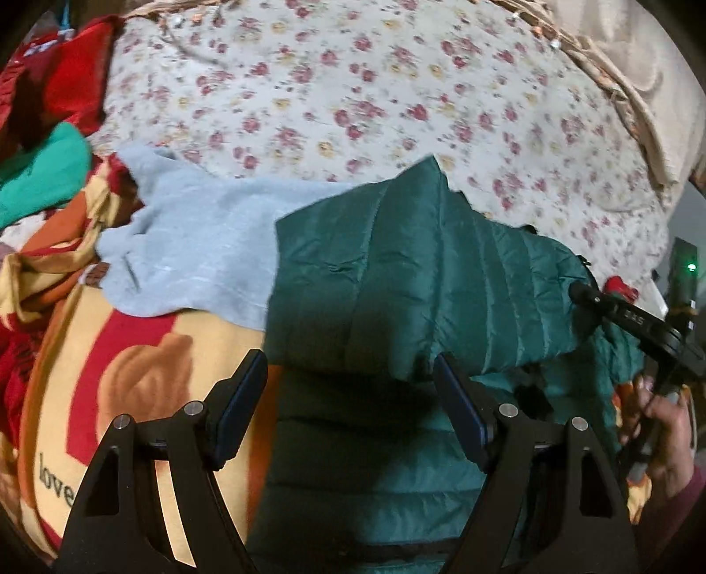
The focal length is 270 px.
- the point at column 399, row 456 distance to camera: 6 inches
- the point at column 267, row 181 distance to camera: 12 inches
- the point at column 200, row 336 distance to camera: 8 inches
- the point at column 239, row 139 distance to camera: 13 inches
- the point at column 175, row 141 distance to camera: 12 inches
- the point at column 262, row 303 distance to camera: 9 inches
